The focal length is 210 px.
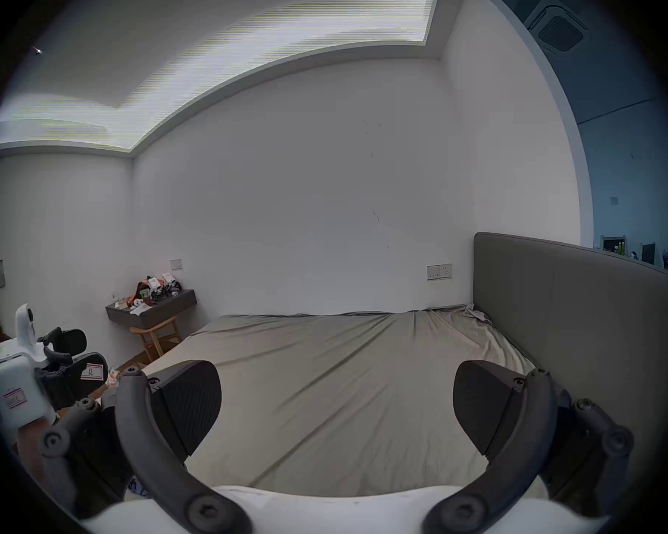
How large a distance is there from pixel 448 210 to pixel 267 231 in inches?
48.03

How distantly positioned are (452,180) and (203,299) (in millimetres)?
2159

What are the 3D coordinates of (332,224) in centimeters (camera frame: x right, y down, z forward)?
(-0.7, -26.9, 131.8)

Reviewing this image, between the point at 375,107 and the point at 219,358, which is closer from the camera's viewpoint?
the point at 219,358

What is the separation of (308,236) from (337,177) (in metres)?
0.43

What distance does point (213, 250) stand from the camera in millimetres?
1505

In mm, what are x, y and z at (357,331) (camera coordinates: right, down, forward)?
(138, 373, 1174)

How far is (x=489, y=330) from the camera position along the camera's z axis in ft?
2.94

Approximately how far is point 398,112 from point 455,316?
136.8 cm

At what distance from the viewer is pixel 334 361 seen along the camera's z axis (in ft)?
3.00

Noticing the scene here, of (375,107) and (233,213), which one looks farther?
(233,213)

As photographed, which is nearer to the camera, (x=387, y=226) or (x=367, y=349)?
(x=367, y=349)

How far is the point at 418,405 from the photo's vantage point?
0.58 meters

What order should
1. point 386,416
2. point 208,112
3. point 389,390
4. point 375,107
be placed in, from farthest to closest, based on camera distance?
point 208,112, point 375,107, point 389,390, point 386,416

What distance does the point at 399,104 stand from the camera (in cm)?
107.2

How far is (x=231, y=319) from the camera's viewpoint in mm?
1507

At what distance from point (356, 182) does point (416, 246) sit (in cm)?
55.1

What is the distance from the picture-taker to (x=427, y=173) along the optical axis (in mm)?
1146

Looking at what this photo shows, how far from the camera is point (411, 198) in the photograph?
120.0cm

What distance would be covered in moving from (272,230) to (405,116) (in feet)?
3.92

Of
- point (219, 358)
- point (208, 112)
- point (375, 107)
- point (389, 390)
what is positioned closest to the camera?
point (389, 390)

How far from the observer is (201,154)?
4.453 ft

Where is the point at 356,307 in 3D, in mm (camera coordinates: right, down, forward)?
(154, 279, 1412)
